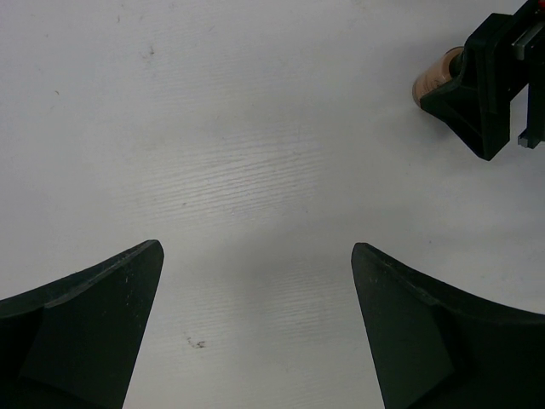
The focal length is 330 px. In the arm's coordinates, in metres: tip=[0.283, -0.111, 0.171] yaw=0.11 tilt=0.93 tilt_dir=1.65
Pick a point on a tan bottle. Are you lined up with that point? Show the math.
Tan bottle: pixel (438, 76)
Going straight down, the gripper lands at: (257, 235)
Error right in the image ≈ 0.142 m
Error up in the image ≈ 0.127 m
Image right, in the arm's axes = (cos(yaw), sin(yaw)) = (cos(0.11), sin(0.11)) = (0.994, 0.110)
Image up, in the arm's axes = (-sin(yaw), cos(yaw)) = (-0.110, 0.994)
Move = error right × image right + error up × image up = 0.142 × (0.994, 0.110) + 0.127 × (-0.110, 0.994) = (0.127, 0.142) m
New position = tip + move = (0.283, -0.111) + (0.127, 0.142) = (0.410, 0.031) m
Length of the move = √(0.127² + 0.142²) = 0.191 m
Lined up (within 0.02 m)? 0.191 ≥ 0.02, so no
